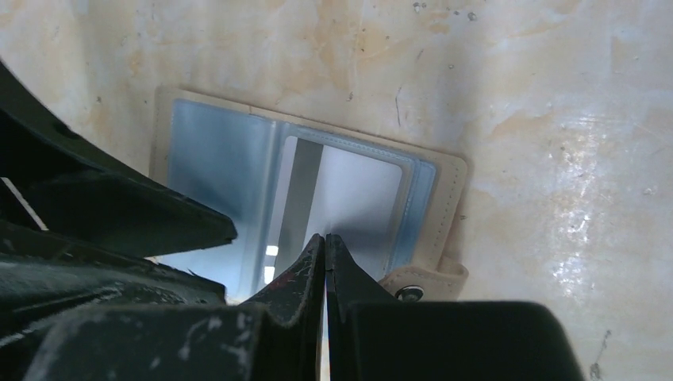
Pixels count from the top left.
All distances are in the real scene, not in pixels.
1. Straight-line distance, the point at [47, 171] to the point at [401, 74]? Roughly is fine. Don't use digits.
fifteen centimetres
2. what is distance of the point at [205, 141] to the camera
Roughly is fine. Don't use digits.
eighteen centimetres
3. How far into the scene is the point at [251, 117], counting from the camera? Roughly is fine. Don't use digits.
seventeen centimetres
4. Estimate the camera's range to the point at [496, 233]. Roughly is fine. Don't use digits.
thirteen centimetres
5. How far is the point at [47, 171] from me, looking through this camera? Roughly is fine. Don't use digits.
thirteen centimetres
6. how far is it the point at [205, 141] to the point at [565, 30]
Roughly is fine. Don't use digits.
sixteen centimetres
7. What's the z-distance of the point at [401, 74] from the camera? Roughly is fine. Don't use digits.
fourteen centimetres
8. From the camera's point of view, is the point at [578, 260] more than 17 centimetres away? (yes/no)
no
